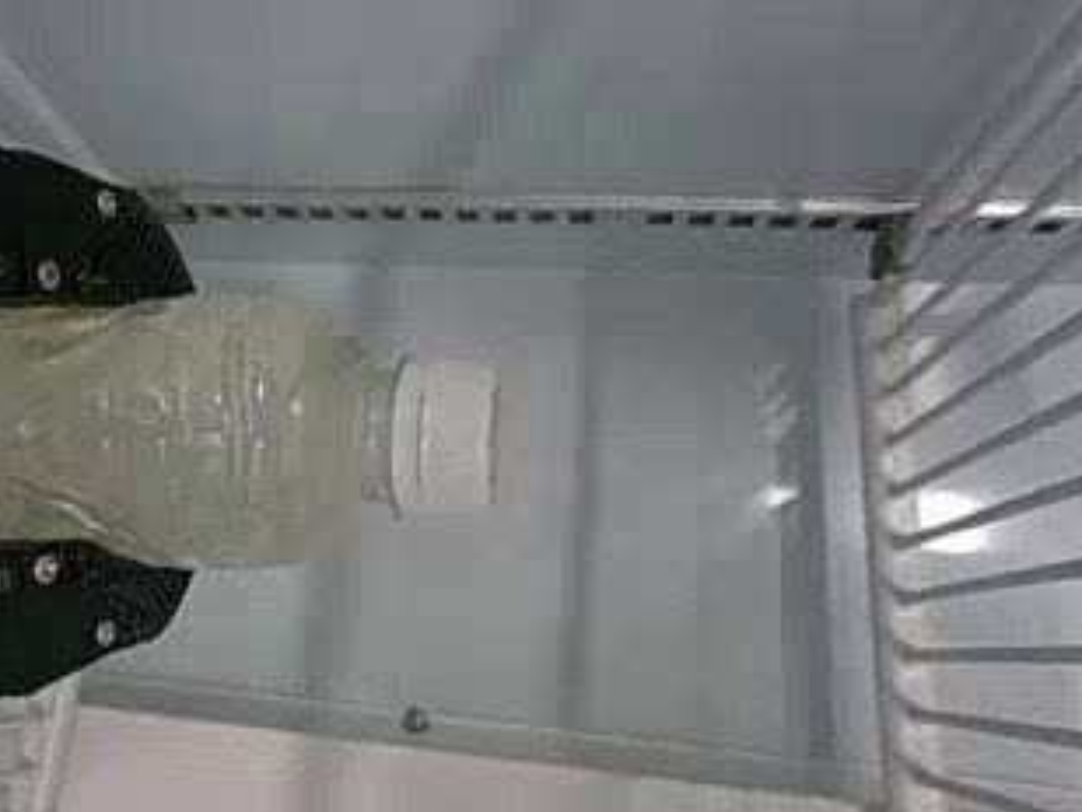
<question>In camera-relative terms, what left/right, up/down and forward/back movement carries the bottle located at (180,428) to the position of the white cap located at (449,383)? (in cm) Positive means right and down and forward.</question>
<answer>+4.7, -0.8, +0.6</answer>
<question>Quick one: the white cap located at (449,383) wider than 0.7 cm? (Y/N)</question>
<answer>Y</answer>
